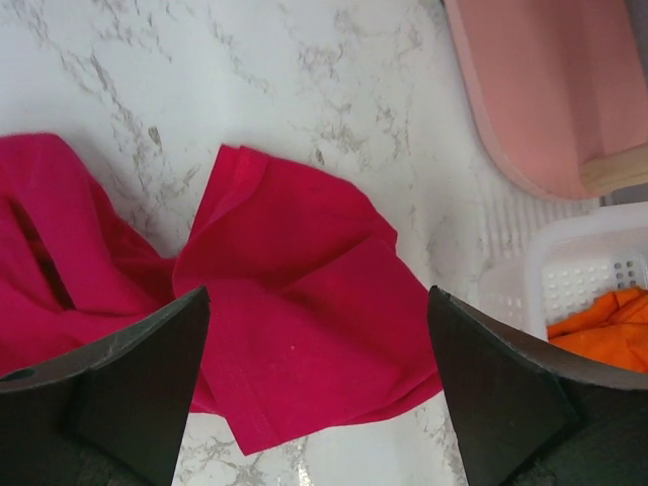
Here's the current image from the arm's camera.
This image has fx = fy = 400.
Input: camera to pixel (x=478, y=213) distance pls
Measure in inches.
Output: Approximately 14.0 inches.
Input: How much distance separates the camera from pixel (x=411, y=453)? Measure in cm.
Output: Somewhere near 32.7 centimeters.
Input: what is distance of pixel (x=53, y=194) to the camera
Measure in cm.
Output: Its depth is about 24.8 centimeters.
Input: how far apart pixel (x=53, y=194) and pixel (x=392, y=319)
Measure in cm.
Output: The distance is about 22.9 centimeters.
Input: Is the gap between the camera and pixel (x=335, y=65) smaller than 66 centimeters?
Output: yes
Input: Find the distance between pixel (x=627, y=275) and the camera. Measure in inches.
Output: Estimated at 15.1 inches.
